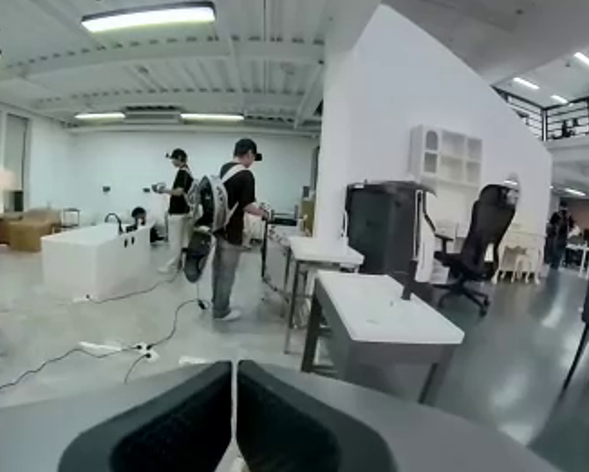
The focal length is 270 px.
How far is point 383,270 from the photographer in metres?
2.18

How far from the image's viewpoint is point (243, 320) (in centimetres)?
238.3

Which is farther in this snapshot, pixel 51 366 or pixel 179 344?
pixel 179 344

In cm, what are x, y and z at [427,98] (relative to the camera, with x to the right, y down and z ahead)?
(179.9, -177.7, 332.9)

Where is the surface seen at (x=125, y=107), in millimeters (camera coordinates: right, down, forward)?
(-3016, -2393, 4125)

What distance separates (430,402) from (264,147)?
182.40 inches

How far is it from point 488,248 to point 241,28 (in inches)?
124.79

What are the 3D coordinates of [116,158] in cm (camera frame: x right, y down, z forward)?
(-332.0, -149.8, 437.9)

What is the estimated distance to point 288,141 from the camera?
487.1cm

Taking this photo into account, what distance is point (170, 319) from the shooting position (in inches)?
86.10

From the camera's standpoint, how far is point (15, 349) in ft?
3.96

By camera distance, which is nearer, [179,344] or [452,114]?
[179,344]

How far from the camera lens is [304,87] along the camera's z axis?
4.01m

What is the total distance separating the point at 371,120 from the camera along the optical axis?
3259 millimetres

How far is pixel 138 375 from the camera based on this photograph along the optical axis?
4.607ft

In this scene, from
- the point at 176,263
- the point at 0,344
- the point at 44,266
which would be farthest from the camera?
the point at 176,263

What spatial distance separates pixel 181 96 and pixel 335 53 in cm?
291.7

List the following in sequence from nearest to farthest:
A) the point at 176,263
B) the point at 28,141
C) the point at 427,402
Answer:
the point at 427,402, the point at 176,263, the point at 28,141

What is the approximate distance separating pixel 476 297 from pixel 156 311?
119.96 inches

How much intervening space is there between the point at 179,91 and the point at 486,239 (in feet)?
15.48

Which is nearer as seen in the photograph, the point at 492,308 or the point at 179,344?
the point at 179,344

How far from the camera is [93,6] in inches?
64.08

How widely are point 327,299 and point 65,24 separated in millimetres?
3416
